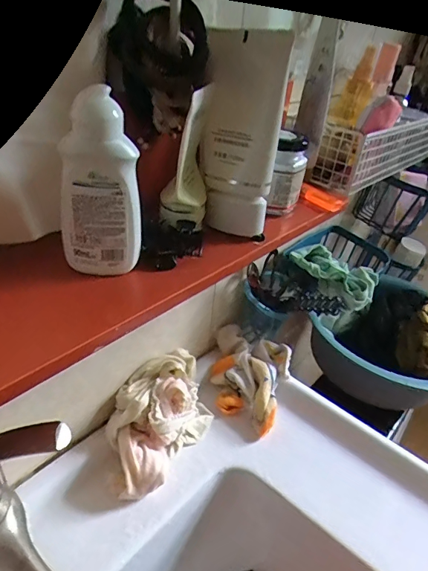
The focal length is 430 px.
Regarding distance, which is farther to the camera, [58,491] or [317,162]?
[317,162]

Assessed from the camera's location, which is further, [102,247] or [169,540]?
[169,540]

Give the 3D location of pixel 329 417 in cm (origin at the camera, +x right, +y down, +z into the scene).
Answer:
(15.0, 17.2, 55.5)

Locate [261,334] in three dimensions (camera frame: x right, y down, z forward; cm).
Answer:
(6.9, 7.1, 62.4)

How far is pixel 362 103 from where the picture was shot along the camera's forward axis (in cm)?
55.6

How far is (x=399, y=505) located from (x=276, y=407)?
17.2cm

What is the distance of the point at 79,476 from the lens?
1.506 feet

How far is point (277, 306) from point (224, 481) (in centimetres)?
23.0

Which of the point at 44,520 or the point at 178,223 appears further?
the point at 44,520

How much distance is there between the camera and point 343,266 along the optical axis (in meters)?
0.651

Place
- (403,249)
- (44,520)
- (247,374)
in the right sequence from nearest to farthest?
(44,520) < (247,374) < (403,249)

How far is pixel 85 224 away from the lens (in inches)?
10.59

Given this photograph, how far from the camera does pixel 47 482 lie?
0.450m

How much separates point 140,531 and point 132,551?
19mm

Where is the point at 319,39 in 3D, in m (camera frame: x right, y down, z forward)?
(0.104, -0.243, 0.420)

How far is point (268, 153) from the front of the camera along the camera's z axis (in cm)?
31.5

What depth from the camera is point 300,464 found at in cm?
50.8

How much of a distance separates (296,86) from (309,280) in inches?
10.47

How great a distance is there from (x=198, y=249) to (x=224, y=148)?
8.1 cm

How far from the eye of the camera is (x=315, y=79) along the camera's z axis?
1.391 ft

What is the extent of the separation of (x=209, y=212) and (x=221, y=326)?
0.294 meters

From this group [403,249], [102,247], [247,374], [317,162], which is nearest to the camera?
[102,247]

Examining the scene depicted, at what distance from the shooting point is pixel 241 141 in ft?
1.053
